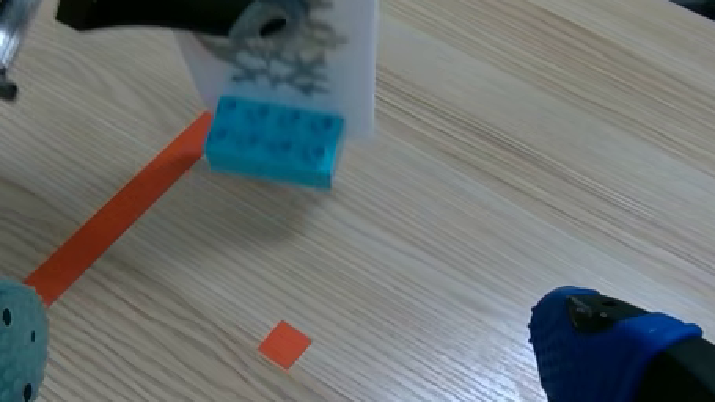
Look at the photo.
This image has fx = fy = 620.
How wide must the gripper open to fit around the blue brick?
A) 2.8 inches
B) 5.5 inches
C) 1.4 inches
C
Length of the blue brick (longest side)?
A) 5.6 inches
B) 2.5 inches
B
